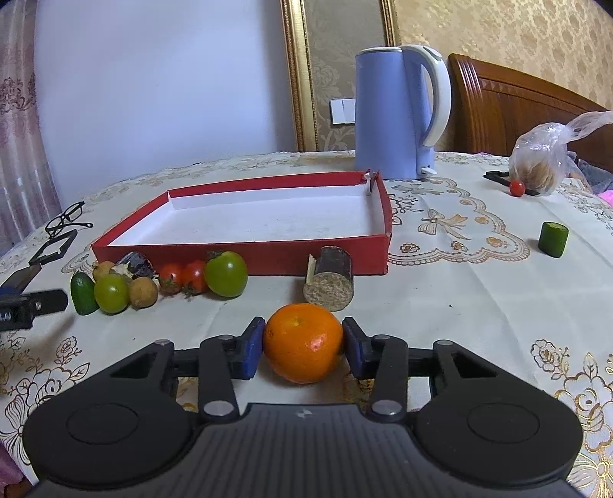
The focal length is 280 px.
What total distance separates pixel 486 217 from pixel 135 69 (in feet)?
4.114

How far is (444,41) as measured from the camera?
31.52 inches

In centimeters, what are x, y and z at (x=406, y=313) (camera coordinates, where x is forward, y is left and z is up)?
(18.1, -6.9, -3.9)

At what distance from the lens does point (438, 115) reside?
355 millimetres

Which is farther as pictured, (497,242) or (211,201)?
(211,201)

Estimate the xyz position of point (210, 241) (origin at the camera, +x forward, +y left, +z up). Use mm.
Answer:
(309, 103, 15)

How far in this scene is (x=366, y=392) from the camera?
0.130 metres

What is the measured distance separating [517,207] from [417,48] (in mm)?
276

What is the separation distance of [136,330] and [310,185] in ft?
0.932

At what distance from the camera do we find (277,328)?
4.94 inches

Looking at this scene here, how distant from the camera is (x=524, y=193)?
0.362m

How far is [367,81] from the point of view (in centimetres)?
40.3

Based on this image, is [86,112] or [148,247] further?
[86,112]

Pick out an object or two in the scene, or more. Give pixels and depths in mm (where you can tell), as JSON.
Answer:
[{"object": "blue kettle", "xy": [399, 111], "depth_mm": 399}, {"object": "wood log", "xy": [331, 284], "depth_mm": 183}, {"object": "bag", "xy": [544, 161]}, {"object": "orange", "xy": [304, 343], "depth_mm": 118}, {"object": "cherry tomato", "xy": [516, 188], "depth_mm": 347}, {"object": "green cylinder", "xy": [553, 239]}]

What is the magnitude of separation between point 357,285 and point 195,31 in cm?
113.7

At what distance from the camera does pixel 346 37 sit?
2.549 ft

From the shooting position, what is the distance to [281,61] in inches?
34.74

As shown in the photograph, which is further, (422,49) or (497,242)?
(422,49)
